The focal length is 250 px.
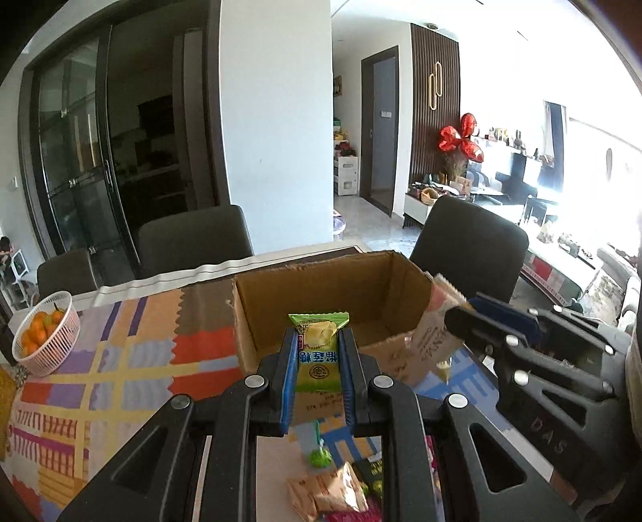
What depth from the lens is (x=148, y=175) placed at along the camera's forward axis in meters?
2.483

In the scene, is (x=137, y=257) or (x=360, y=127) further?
(x=360, y=127)

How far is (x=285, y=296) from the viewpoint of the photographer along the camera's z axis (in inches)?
13.04

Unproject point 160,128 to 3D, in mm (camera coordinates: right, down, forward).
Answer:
(-2114, -1934, 2379)

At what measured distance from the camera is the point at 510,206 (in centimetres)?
239.5

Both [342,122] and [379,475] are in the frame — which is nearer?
[379,475]

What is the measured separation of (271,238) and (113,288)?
1005mm

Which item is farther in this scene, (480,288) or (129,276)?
(129,276)

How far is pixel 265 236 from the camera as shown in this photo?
143.1cm

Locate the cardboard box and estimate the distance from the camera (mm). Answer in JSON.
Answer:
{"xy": [281, 305], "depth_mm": 338}

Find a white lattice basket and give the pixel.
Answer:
(60,341)

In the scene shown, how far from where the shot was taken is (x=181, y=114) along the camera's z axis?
108.6 centimetres

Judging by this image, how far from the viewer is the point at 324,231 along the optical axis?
1545 mm

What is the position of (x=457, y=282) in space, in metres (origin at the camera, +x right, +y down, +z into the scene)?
(0.444, 0.031, 0.699)

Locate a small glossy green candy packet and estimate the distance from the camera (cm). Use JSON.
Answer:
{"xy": [318, 353], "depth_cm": 11.3}

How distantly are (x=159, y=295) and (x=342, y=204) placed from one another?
117.69 inches

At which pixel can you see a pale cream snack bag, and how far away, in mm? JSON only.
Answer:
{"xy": [435, 321], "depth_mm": 152}

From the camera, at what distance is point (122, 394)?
28.0 centimetres

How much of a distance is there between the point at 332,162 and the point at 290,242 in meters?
0.547

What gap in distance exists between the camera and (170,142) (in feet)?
8.228

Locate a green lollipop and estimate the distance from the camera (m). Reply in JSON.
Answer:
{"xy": [319, 456], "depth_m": 0.225}

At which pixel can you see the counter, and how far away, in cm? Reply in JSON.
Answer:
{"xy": [120, 361], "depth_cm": 33.5}
